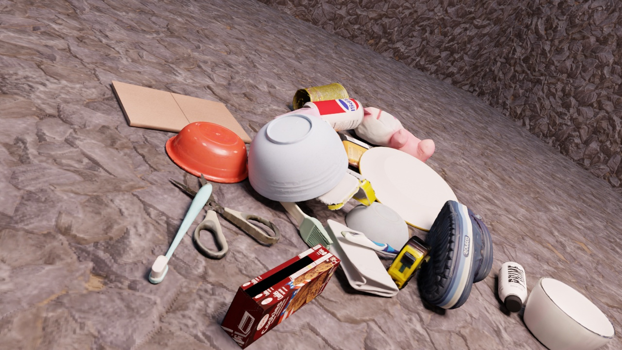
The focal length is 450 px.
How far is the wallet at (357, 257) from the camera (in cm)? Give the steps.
Edge pixels: (332, 220), (379, 295)
Real span ≈ 11.9 cm
Apparent span = √((379 - 332)² + (295 - 220)²) = 89 px
Depth = focal length × real span / apparent span = 450 × 11.9 / 89 = 60.2 cm
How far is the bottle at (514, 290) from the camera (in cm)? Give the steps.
Edge pixels: (512, 261), (512, 312)
Real span ≈ 8.0 cm
Apparent span = 312 - 261 = 51 px
Depth = focal length × real span / apparent span = 450 × 8.0 / 51 = 70.6 cm
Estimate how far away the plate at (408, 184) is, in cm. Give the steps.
Edge pixels: (362, 153), (439, 211)
Real span ≈ 18.9 cm
Apparent span = √((439 - 362)² + (211 - 153)²) = 96 px
Depth = focal length × real span / apparent span = 450 × 18.9 / 96 = 88.6 cm
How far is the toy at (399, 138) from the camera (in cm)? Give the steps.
Edge pixels: (362, 118), (433, 153)
Real span ≈ 19.0 cm
Apparent span = √((433 - 362)² + (153 - 118)²) = 79 px
Depth = focal length × real span / apparent span = 450 × 19.0 / 79 = 108.2 cm
